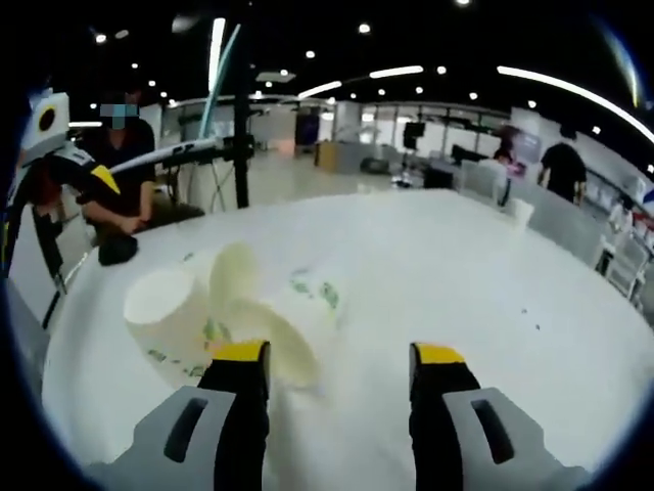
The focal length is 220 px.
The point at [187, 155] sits 293mm from the camera.
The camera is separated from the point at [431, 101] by 4459mm.
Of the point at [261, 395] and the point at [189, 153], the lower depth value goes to the point at [261, 395].
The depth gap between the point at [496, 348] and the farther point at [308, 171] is 5049mm.
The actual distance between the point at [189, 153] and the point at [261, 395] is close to 391mm.
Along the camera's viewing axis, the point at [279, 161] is 5803mm out.
